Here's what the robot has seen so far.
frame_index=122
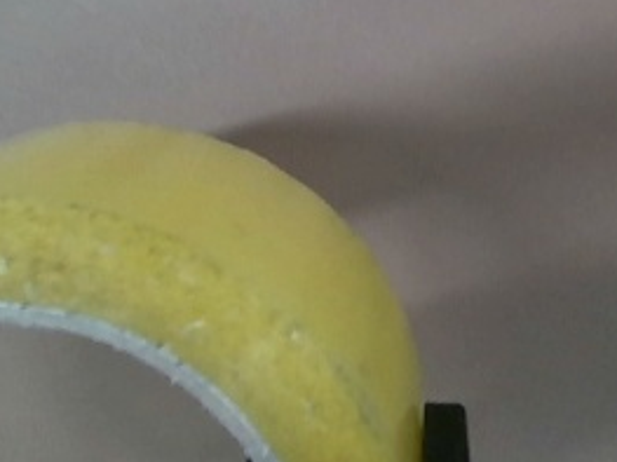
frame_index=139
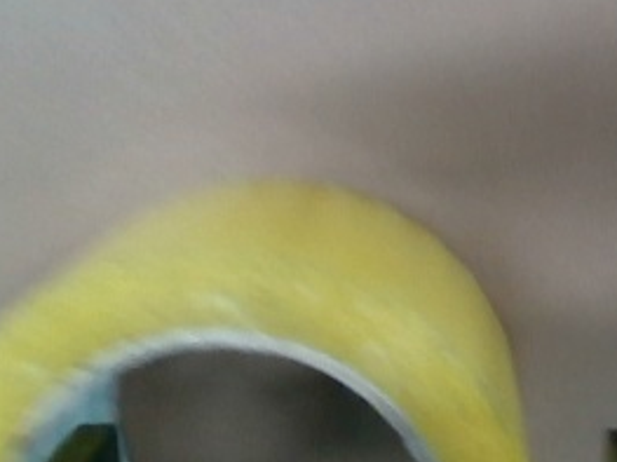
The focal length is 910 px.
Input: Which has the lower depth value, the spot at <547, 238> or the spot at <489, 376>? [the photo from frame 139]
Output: The spot at <489, 376>
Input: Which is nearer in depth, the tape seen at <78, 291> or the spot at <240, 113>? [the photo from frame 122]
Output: The tape seen at <78, 291>
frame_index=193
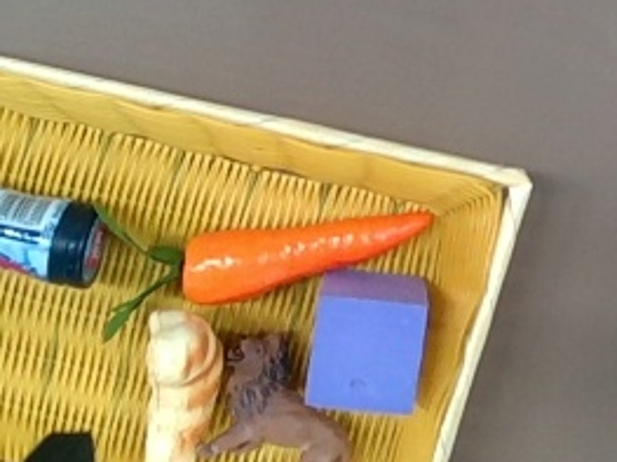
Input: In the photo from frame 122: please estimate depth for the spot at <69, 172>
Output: 12.4 cm
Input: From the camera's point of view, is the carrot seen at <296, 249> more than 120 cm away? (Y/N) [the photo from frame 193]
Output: N
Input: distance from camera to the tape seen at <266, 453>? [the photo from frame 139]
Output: 22.1 cm
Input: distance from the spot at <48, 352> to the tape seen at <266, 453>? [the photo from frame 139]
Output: 8.1 cm
